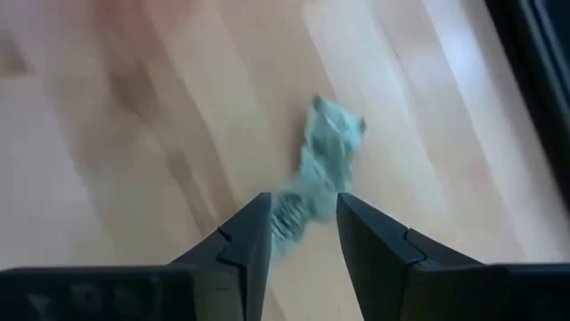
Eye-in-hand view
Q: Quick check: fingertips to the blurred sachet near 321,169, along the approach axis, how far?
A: 4.1 centimeters
